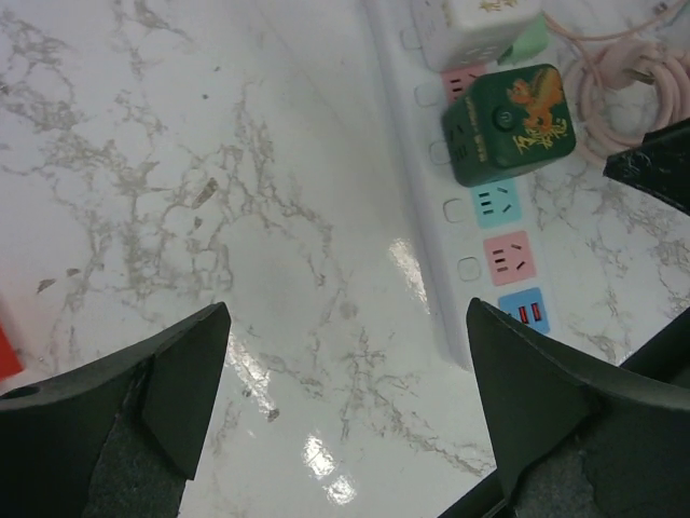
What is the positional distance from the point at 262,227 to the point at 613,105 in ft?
1.00

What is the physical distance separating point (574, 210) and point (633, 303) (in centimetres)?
9.1

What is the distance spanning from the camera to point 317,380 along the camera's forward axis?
0.31 meters

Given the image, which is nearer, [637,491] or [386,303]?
[637,491]

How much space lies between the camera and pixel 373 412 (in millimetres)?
316

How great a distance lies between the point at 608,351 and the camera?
34.0 centimetres

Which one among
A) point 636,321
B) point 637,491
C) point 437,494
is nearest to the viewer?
point 637,491

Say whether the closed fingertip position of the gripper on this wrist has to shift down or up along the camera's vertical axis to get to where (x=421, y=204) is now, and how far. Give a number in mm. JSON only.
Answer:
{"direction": "up", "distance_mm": 59}

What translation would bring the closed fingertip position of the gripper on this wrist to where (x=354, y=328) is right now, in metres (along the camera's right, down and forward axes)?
(0.004, 0.032, 0.167)

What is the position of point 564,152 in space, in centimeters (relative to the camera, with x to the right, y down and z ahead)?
(12.5, -6.3, 24.6)

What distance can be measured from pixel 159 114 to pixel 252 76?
74 mm

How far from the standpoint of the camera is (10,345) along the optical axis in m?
0.29

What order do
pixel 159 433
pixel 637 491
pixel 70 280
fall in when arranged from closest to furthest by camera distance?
pixel 637 491 → pixel 159 433 → pixel 70 280

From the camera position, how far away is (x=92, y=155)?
29.8 cm

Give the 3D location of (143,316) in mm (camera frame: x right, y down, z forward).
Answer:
(-147, 40, 299)

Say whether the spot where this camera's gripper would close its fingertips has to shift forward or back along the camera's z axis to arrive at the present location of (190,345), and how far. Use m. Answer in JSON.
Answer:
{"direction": "back", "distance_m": 0.034}

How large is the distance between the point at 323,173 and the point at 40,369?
0.794 ft

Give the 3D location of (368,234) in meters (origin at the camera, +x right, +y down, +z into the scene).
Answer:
(0.013, -0.020, 0.320)

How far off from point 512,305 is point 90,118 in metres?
0.33

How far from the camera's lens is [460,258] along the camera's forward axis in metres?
0.30

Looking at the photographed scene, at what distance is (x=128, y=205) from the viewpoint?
30.0 cm

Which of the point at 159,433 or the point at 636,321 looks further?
the point at 636,321

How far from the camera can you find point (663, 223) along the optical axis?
34.9cm

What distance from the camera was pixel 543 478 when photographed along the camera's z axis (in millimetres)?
91

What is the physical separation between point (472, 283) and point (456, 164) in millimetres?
83

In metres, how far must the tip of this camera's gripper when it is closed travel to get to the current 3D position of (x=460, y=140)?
0.17

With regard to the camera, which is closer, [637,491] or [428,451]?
[637,491]
